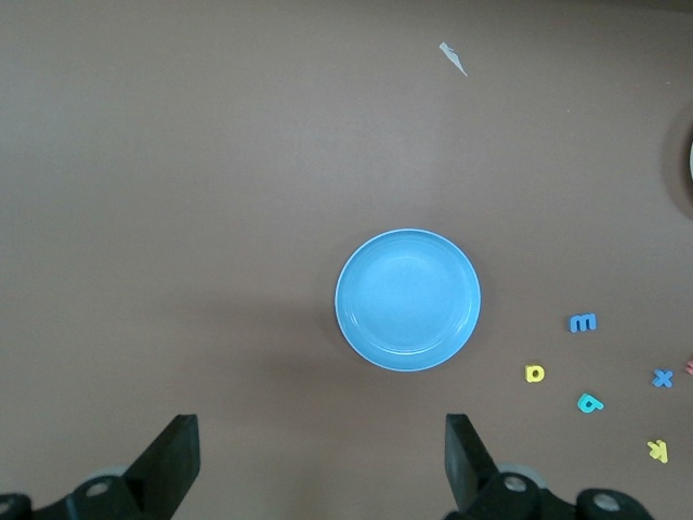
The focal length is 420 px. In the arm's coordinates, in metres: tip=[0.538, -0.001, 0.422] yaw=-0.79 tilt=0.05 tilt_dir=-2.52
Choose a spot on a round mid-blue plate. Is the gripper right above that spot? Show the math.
Round mid-blue plate: pixel (407, 297)
Going straight down, the gripper lands at: (344, 269)
Offset right in the image: about 0.087 m
Offset up in the image: about -0.044 m
Image right, in the arm's axes = (cos(yaw), sin(yaw)) = (cos(-0.79), sin(-0.79)) = (0.704, -0.710)
Image up, in the arm's axes = (-sin(yaw), cos(yaw)) = (0.710, 0.704)
Move = offset right * image right + offset up * image up = 0.087 * (0.704, -0.710) + (-0.044) * (0.710, 0.704) = (0.030, -0.093) m
Target = tip + move = (0.538, -0.001) + (0.030, -0.093) = (0.568, -0.094) m
Distance to move = sqrt(0.030^2 + (-0.093)^2) = 0.098 m
Lined up (within 0.02 m)? 0.098 >= 0.02, so no
